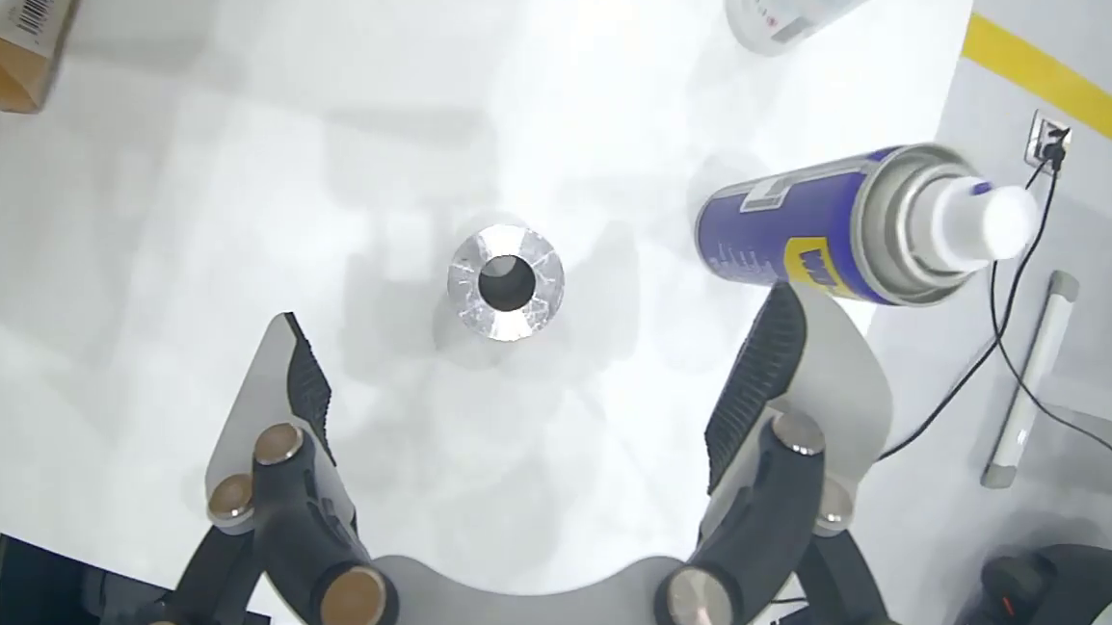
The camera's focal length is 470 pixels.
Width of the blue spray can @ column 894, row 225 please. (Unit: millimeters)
Somewhere near 41 mm.

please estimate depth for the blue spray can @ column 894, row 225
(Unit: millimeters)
Its depth is about 114 mm.

